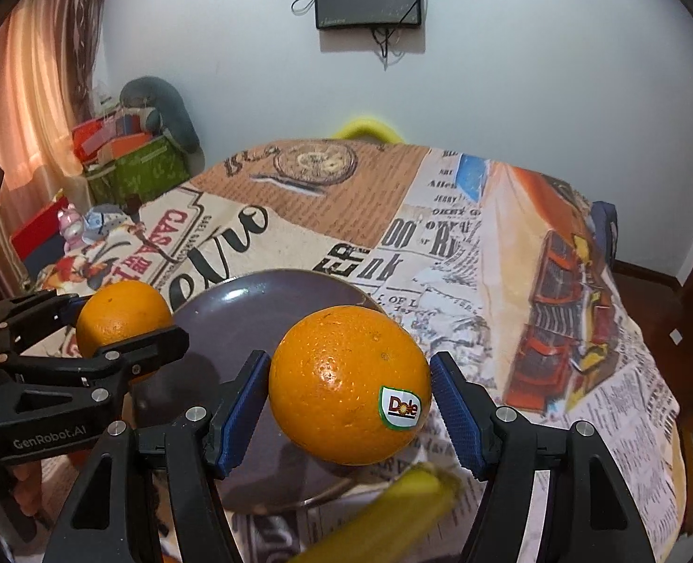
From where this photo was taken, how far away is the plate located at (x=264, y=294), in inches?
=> About 9.3 inches.
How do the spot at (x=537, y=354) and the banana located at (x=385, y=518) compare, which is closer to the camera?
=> It looks like the banana located at (x=385, y=518) is nearer.
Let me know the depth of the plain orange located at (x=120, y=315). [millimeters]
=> It's about 112 millimeters away.
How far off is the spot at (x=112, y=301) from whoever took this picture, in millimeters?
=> I'd say 115 millimeters.
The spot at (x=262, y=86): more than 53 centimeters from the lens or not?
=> yes
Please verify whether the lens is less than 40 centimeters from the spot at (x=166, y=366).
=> yes
